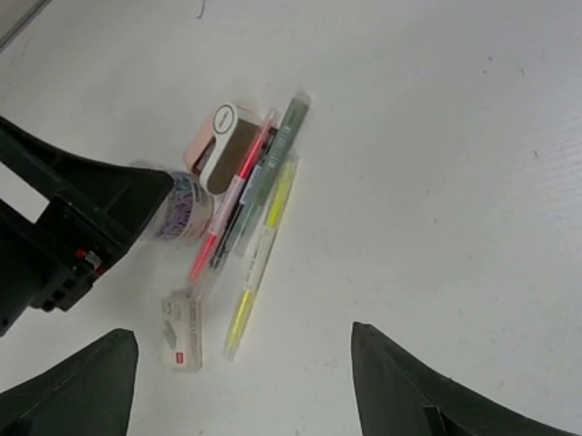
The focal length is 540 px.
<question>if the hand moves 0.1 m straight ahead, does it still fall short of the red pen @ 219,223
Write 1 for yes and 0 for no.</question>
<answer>1</answer>
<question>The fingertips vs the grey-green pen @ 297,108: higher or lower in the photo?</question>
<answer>lower</answer>
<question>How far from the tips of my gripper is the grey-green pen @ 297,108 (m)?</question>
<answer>0.247</answer>
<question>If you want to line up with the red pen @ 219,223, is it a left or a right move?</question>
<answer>left</answer>
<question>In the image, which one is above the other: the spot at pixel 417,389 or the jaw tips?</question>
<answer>the jaw tips</answer>
